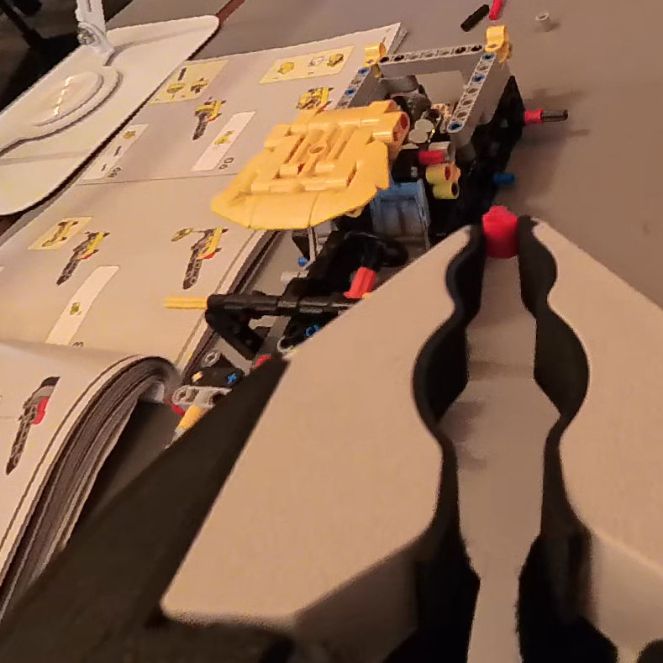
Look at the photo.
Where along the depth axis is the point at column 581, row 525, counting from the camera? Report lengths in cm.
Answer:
6.8
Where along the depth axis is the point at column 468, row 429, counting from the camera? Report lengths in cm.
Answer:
22.4
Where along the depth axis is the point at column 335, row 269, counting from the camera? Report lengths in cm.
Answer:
25.3
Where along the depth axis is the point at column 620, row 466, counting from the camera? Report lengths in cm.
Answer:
7.3
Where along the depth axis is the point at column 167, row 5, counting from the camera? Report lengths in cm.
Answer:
65.9
